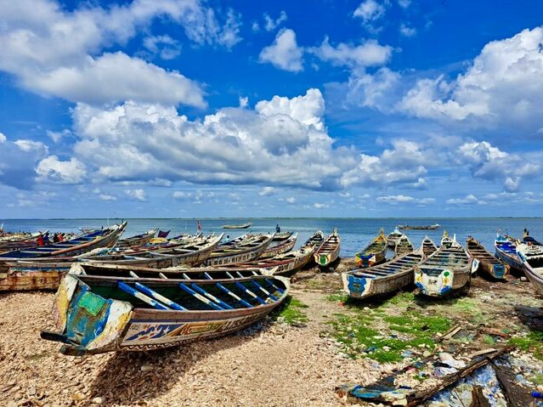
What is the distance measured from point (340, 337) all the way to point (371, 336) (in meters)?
1.22

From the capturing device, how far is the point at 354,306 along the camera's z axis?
16.0 m

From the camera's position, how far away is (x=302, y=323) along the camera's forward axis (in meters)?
13.6

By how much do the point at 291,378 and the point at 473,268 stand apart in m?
16.8

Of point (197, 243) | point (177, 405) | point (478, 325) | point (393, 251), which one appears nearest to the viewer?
point (177, 405)

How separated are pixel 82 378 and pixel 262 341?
5.52m

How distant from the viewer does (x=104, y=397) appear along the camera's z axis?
286 inches

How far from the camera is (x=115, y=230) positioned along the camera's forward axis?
105 feet

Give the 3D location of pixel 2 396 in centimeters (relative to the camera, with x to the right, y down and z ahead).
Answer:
(-632, 455, 736)

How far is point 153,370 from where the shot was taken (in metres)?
8.14

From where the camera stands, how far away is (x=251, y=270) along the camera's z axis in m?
16.4

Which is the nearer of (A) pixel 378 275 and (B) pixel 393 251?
(A) pixel 378 275

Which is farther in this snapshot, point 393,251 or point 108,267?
point 393,251

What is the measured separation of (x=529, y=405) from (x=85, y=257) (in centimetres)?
1927

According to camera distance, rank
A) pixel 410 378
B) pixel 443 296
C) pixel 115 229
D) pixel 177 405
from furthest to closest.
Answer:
pixel 115 229 → pixel 443 296 → pixel 410 378 → pixel 177 405

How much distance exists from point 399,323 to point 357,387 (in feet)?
20.2

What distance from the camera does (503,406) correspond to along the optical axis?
7.50 metres

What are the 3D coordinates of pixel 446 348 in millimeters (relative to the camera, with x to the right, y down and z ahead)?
(6044, 5036, 10876)

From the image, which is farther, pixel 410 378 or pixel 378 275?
pixel 378 275

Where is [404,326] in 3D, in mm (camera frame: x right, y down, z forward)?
(5486, 5122, 13029)

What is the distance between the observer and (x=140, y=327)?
278 inches

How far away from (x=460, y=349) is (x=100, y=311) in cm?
1123

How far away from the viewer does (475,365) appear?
9.00 m
